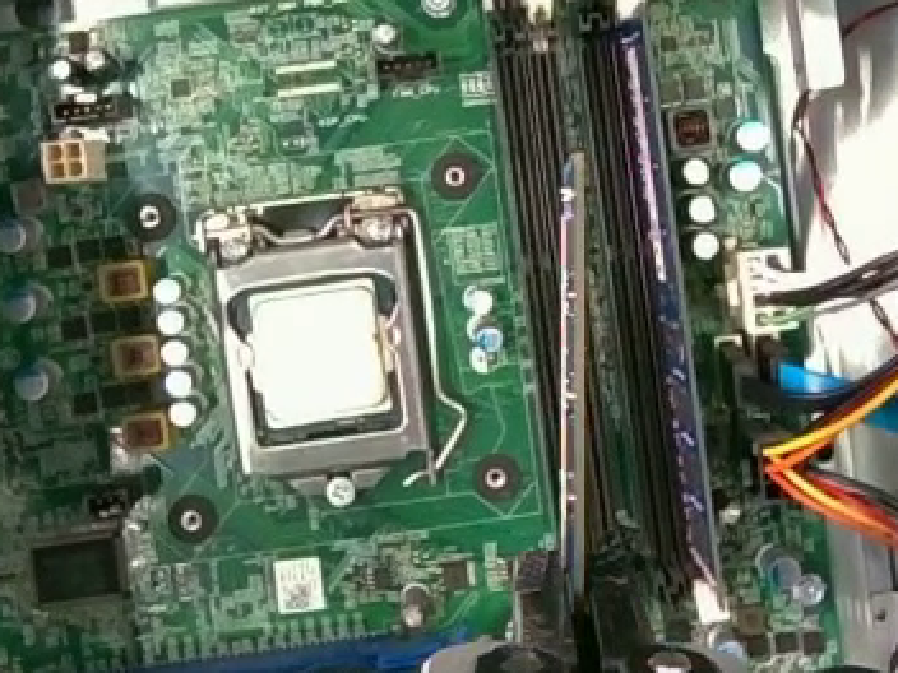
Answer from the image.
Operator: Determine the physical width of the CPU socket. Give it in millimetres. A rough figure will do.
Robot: 50
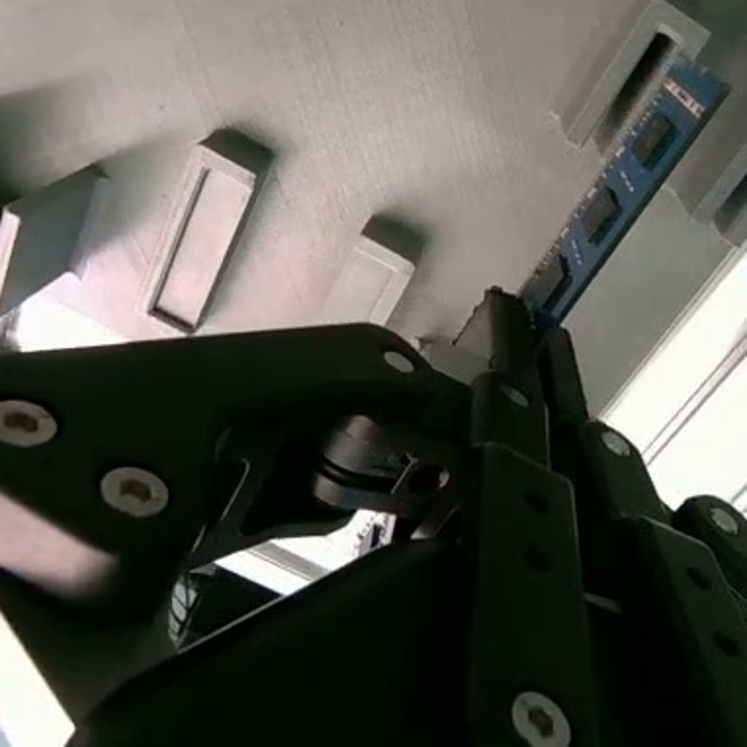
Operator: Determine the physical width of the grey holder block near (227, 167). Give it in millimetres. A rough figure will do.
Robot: 17
